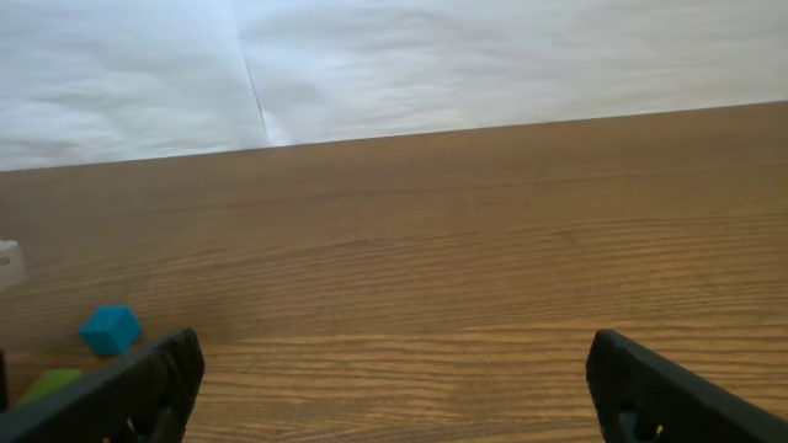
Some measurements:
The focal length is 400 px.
[INFO] the blue cube real width: 0.037 metres.
[INFO] the blue cube depth estimate: 0.313 metres.
